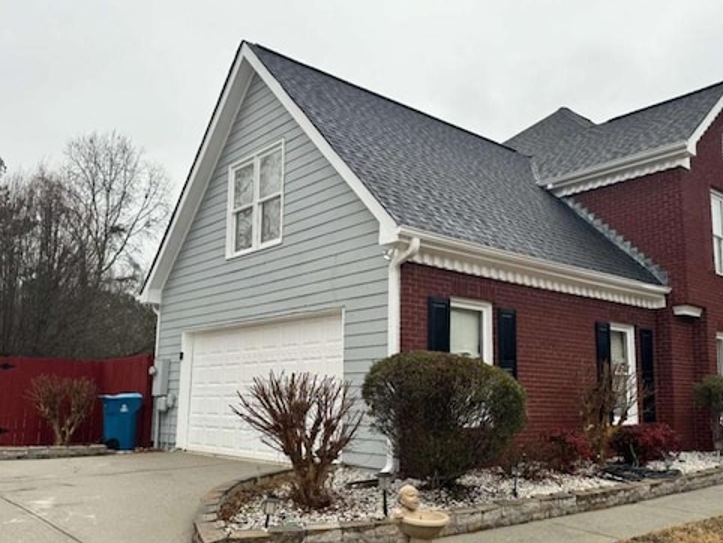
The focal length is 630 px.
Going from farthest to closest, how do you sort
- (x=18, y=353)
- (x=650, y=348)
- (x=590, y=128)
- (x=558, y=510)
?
(x=18, y=353) > (x=590, y=128) > (x=650, y=348) > (x=558, y=510)

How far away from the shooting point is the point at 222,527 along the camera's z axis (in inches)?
193

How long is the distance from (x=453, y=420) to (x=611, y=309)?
544 cm

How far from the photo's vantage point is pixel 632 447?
8.75m

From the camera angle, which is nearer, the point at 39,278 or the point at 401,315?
the point at 401,315

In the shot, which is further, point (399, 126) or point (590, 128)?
point (590, 128)

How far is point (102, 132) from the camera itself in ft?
87.1

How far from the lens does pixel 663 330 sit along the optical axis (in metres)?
11.2

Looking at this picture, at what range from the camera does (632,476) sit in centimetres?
785

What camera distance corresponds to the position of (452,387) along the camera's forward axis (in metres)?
6.23

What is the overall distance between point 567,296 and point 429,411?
14.6 ft

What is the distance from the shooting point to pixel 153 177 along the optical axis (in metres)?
27.5

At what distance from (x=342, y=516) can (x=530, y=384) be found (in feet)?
14.5

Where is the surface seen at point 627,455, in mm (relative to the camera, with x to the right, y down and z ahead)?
(3853, 2657, 8808)

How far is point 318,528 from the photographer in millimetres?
4883

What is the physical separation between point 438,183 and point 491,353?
3025 mm

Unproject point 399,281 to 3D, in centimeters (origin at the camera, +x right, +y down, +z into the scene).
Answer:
(48, 12, 776)

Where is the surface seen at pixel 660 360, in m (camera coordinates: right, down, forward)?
(5.45, 1.62, 11.15)

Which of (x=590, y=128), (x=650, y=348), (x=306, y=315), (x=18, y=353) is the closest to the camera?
(x=306, y=315)

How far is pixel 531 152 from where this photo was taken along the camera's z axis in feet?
52.6

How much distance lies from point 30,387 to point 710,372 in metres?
13.4

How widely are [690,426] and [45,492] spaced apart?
10384 mm
